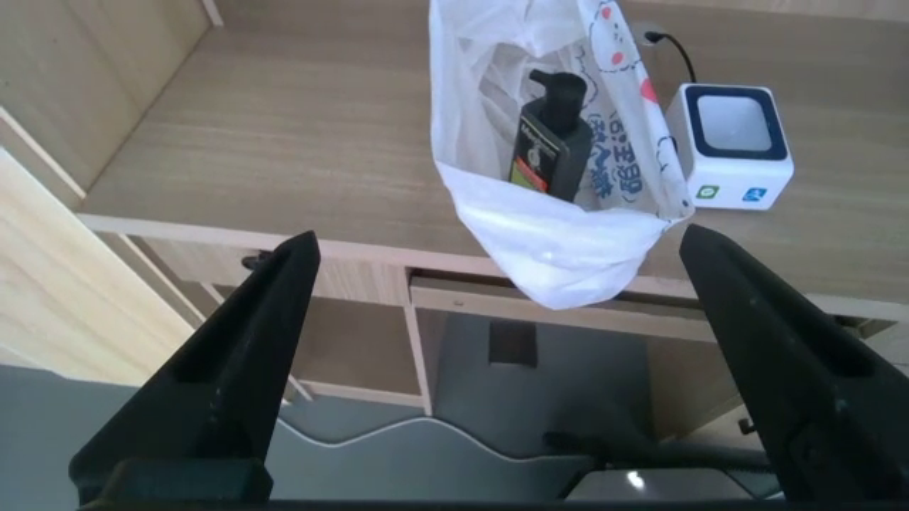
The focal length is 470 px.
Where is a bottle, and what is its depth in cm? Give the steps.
Pixel: (554, 141)
Endpoints: (519, 126), (592, 141)
Size in pixels = √((592 − 519)² + (141 − 126)²) = 75 px
Physical size ≈ 6.3 cm
Depth = focal length × physical size ÷ size in pixels = 470 × 6.3 ÷ 75 = 39.5 cm
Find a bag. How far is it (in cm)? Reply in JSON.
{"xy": [570, 249], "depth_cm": 35.7}
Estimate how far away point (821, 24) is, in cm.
65.9
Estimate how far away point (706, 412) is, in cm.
80.7
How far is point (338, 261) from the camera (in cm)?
48.7
